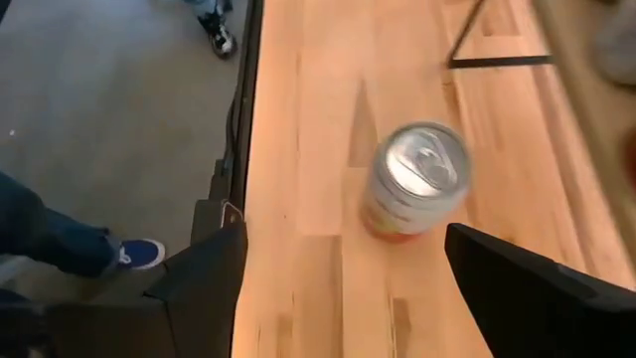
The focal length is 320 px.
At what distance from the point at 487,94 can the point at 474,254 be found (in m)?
0.322

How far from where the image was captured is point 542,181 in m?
0.319

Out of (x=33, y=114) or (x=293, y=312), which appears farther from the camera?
(x=33, y=114)

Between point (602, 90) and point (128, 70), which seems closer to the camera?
point (602, 90)

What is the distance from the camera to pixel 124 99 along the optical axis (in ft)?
4.566

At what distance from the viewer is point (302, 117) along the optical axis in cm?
35.2

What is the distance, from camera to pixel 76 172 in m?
1.271

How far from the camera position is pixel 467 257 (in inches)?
3.68

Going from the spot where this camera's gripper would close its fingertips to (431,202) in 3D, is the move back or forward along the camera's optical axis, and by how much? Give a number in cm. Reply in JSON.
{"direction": "forward", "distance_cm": 8.1}

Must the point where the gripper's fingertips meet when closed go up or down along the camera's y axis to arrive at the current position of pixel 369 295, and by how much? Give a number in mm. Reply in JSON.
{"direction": "down", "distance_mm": 85}

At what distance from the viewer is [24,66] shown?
1.477 m

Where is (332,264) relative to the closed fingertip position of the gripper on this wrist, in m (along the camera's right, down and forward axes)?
(-0.003, 0.059, 0.186)

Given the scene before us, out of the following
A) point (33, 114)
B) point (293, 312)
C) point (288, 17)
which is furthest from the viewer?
point (33, 114)

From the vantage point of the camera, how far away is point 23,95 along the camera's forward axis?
141.6cm

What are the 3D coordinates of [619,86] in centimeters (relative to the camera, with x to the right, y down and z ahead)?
(16.8, -5.3, 18.2)

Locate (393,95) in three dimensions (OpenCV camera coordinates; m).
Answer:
(0.076, -0.092, 0.359)

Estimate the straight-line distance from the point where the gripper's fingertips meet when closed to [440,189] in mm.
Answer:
102

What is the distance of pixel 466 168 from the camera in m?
0.197

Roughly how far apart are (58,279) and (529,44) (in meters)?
1.459

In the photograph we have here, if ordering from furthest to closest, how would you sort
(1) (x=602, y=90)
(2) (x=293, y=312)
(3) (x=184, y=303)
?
(2) (x=293, y=312) > (1) (x=602, y=90) > (3) (x=184, y=303)

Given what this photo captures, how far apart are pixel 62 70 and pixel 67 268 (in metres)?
1.007

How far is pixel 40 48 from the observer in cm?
151.5

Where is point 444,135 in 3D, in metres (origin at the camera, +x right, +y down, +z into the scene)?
(0.077, -0.027, 0.206)

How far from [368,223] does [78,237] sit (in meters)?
1.023

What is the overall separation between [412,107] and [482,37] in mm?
136

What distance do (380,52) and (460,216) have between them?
21.0cm

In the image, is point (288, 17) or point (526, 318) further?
point (288, 17)
